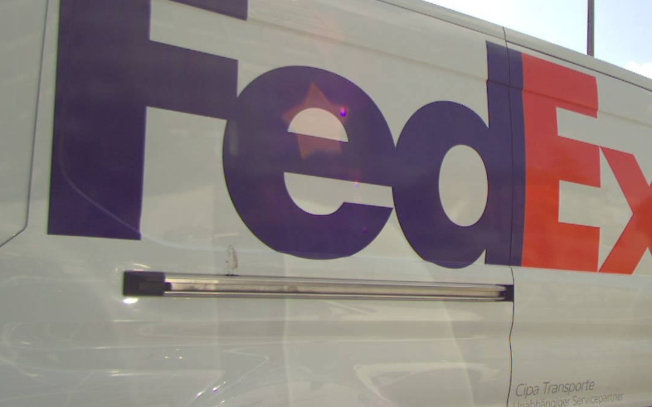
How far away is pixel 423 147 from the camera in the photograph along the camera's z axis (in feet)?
7.43

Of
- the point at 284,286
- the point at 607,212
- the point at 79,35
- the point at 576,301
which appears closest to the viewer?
the point at 79,35

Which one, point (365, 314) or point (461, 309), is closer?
point (365, 314)

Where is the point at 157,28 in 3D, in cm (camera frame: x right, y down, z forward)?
(-49, -50, 188)

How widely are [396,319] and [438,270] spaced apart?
26 cm

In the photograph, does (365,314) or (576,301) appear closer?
(365,314)

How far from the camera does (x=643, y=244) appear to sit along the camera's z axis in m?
2.90

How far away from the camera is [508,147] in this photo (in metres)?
2.46

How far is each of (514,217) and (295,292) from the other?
3.43ft

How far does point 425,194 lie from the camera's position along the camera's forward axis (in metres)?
2.25

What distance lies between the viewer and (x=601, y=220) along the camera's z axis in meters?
2.74

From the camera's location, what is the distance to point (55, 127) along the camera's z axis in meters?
1.67

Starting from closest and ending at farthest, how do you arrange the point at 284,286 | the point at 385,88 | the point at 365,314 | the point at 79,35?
the point at 79,35 < the point at 284,286 < the point at 365,314 < the point at 385,88

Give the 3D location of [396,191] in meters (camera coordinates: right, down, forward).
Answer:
(0.26, -0.04, 2.20)

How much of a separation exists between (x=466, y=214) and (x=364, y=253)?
1.61 feet

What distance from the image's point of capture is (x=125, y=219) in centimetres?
175

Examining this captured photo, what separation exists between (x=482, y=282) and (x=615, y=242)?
0.90 metres

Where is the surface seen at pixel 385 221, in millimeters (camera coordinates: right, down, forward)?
(218, 64, 2159)

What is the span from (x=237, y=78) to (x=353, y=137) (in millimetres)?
436

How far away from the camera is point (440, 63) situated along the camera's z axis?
235 centimetres

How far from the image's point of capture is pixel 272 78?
6.54ft

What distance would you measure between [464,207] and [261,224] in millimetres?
846

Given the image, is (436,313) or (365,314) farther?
(436,313)
